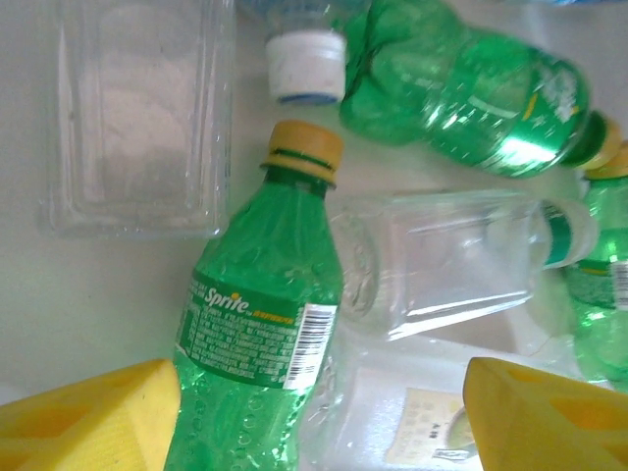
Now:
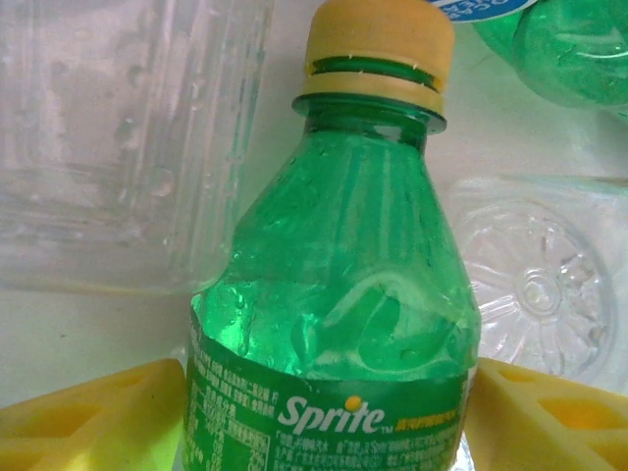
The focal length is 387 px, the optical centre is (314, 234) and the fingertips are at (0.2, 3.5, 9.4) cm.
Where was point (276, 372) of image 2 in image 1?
[208, 277]
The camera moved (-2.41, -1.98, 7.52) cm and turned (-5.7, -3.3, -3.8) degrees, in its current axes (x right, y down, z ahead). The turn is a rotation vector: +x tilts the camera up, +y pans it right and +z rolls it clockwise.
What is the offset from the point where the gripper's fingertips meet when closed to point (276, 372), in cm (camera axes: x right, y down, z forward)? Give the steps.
In image 1: (208, 277)
Lens distortion: small
Without the rotation = (208, 277) rotated by (5.7, 3.3, 3.8) degrees = (231, 232)
Parallax in y = 232 - 372 = -140 px
Pixels from centre = 232 - 234 = -2 px
Depth = (focal length * move down - pixels from centre * move ahead) / parallax = (387 * (-1.98) - (-2) * 7.52) / (-140) = (-766.26 - (-15.04)) / (-140) = -751.22 / (-140) = 5.4 cm
Right of the camera = (x - centre x) * depth / focal length = (276 - 314) * 5.4 / 387 = -0.5 cm
Down from the camera = (y - centre y) * depth / focal length = (372 - 234) * 5.4 / 387 = 1.9 cm
From the fingertips = (right, down, depth) - fingertips = (-0.5, 1.9, 5.4) - (0.2, 3.5, 9.4) = (-0.7, -1.6, -4.0) cm
If I closed now, would that point be between the fingertips? no
